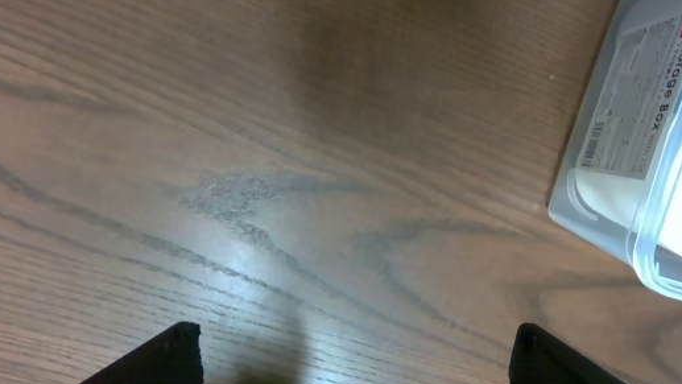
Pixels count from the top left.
Query: The container at (661, 62) - right of the hand or not?
A. No
B. Yes
Result: B
Query: How much more must the gripper move forward for its fingers to be level with the container at (661, 62)?
A. 12.9 centimetres
B. 7.1 centimetres
Result: A
